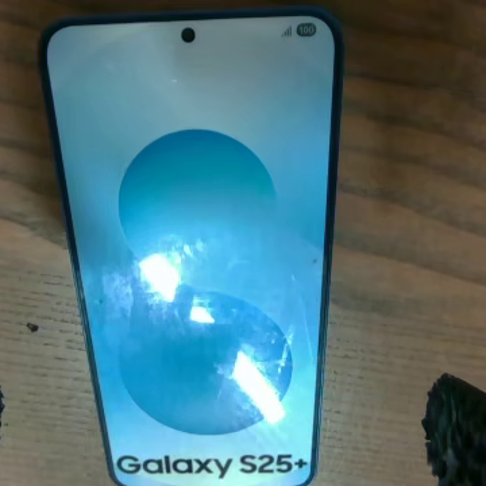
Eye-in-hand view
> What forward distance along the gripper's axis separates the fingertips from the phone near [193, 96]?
I'd say 1.7 in.
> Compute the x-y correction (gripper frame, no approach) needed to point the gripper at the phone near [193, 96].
The gripper should go 0.2 in to the left and 2.2 in up.
